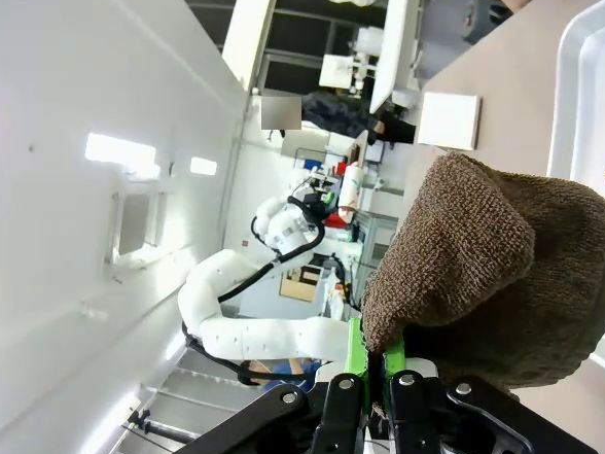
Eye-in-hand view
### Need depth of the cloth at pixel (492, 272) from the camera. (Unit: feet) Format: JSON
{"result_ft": 0.3}

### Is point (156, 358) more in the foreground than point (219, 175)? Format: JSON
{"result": true}

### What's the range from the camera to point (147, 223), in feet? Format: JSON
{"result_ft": 10.8}

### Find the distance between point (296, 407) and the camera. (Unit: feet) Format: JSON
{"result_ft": 0.3}

